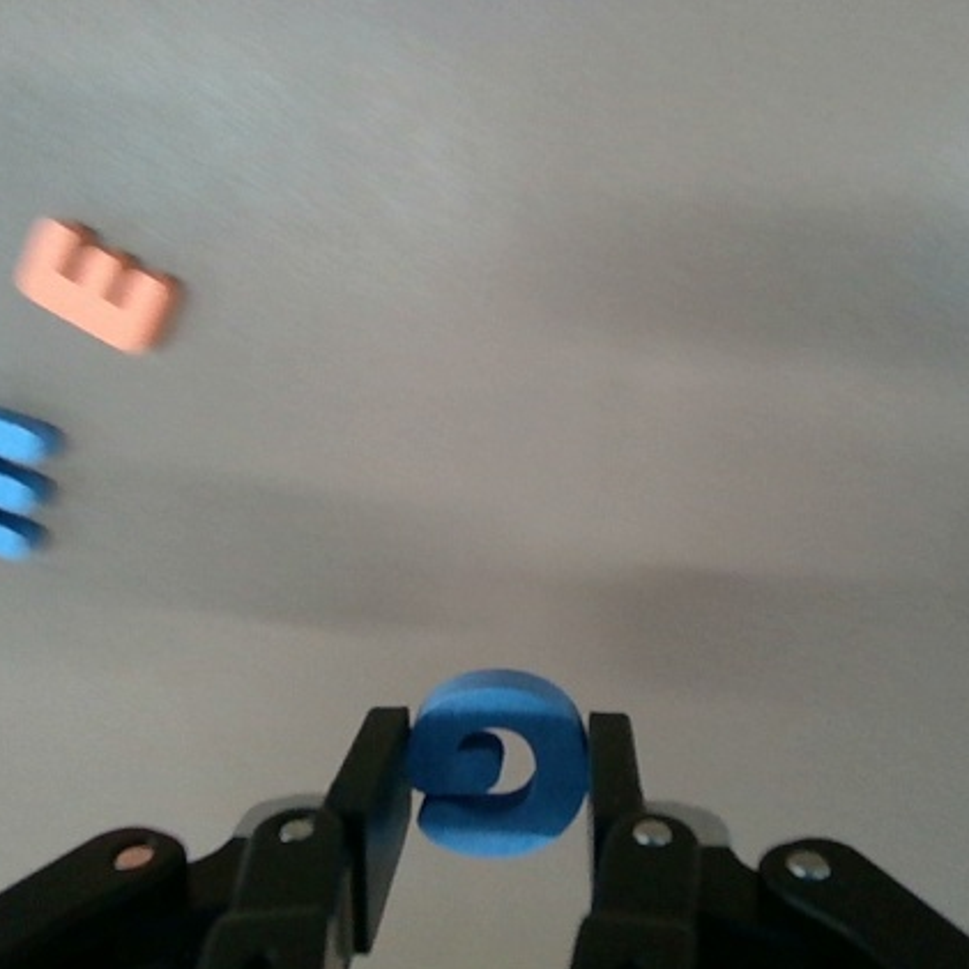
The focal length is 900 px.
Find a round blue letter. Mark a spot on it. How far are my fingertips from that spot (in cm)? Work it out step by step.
Where the fingertips would meet: pixel (496, 786), depth ≈ 16.4 cm
Round blue letter: pixel (496, 763), depth ≈ 15.0 cm
Forward = object depth - fingertip depth = 15.0 - 16.4 = -1.4 cm
Right of the fingertips ≈ 0.1 cm
Down from the fingertips ≈ -0.9 cm
Straight-line distance = sqrt(forward^2 + right^2 + down^2) = sqrt((-1.4)^2 + 0.1^2 + (-0.9)^2) = 1.7 cm
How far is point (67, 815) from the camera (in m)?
0.258
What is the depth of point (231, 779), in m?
0.251
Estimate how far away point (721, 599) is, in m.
0.228
